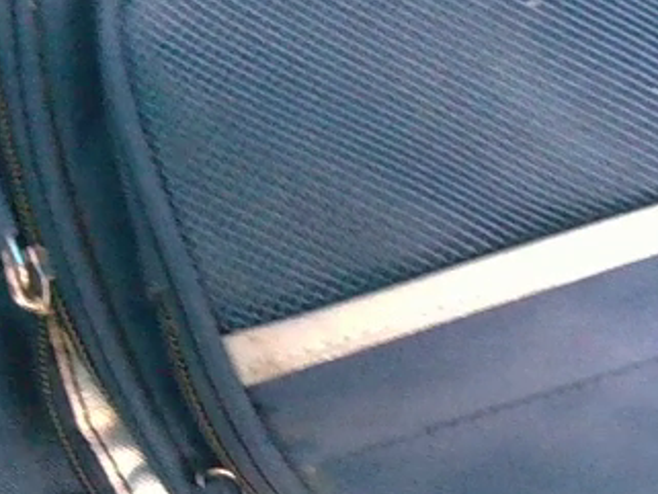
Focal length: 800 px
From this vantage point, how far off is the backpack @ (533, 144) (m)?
0.170
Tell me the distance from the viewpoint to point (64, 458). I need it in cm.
17.2
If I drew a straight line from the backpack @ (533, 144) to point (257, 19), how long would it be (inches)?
2.4
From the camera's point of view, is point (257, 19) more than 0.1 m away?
Yes
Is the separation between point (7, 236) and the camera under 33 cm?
Yes
